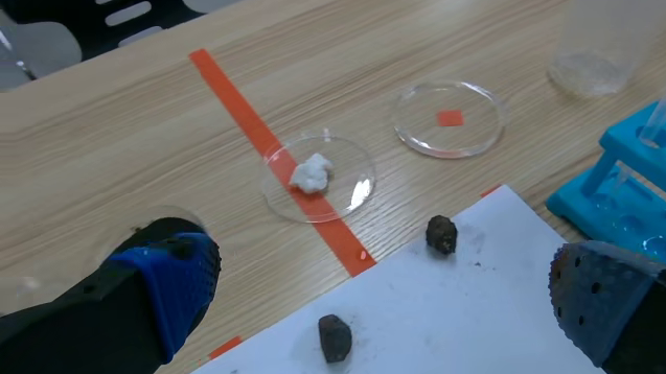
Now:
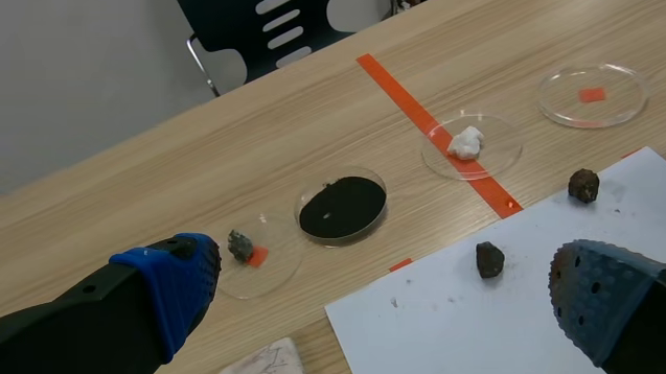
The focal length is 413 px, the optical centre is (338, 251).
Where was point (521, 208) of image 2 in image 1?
[374, 261]
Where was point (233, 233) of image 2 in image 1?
out of view
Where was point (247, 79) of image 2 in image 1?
[82, 61]
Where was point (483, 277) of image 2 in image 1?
[328, 361]
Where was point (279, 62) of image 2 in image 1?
[122, 43]
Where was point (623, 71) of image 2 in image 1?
[479, 92]
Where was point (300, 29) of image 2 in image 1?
[147, 5]
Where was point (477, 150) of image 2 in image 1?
[324, 184]
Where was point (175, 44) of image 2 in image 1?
out of view
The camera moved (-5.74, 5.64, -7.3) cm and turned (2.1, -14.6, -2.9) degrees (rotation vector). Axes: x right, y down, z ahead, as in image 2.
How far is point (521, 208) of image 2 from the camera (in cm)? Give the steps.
In image 1: (374, 261)
Lens distortion: small
Without the rotation = (374, 261) rotated by (-2.1, 14.6, 2.9) degrees = (484, 282)
Shift in y = 282 − 208 = 74 px
Pixels from centre = 282 − 251 = 31 px
Depth = (focal length × move down − pixels from centre × move ahead) ÷ shift = (413 × 5.64 − 31 × (-7.3)) ÷ 74 = (2329.32 − (-226.3)) ÷ 74 = 2555.62 ÷ 74 = 34.5 cm
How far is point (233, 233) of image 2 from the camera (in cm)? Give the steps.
In image 1: out of view, so can't triangulate
Depth by eye ≈ 37.3 cm
